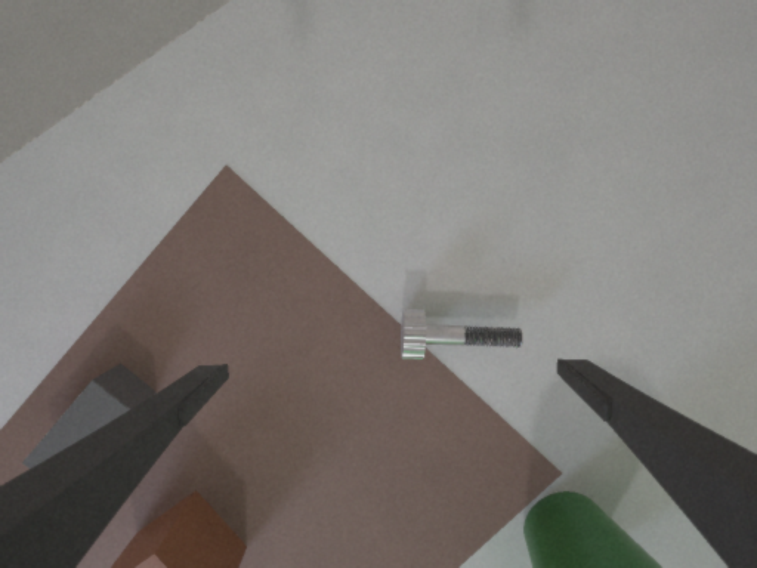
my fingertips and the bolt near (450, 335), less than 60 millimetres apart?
no
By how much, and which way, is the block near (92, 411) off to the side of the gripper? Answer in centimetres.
left by 16.7 centimetres
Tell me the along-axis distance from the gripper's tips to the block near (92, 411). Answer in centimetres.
9.6 centimetres
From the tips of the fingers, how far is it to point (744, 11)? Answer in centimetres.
28.1 centimetres
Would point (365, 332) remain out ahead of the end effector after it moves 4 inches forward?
yes
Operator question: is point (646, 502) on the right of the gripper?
yes
